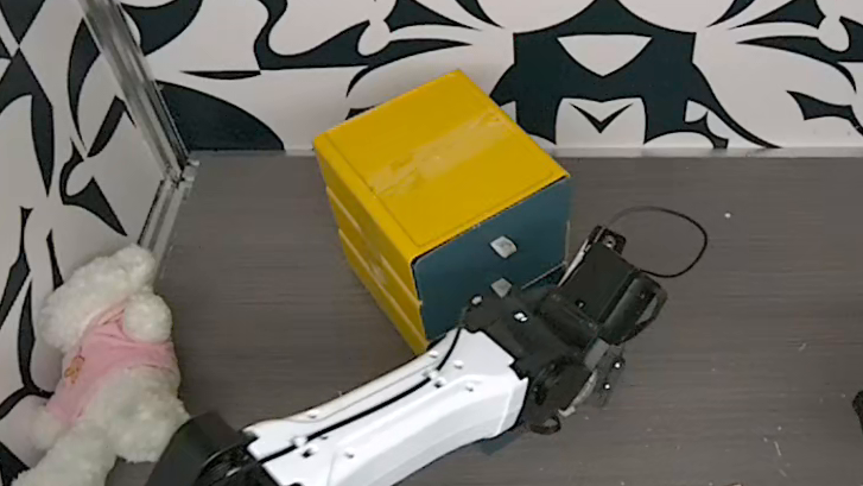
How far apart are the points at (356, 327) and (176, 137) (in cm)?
79.7
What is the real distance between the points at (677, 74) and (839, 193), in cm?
28.0
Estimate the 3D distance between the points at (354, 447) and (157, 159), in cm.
88.8
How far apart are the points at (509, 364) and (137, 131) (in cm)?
82.7
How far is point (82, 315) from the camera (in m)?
0.959
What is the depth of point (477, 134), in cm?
93.6
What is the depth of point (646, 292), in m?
0.685
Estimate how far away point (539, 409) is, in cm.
62.0
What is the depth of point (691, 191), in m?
1.225
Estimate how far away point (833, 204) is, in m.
1.211
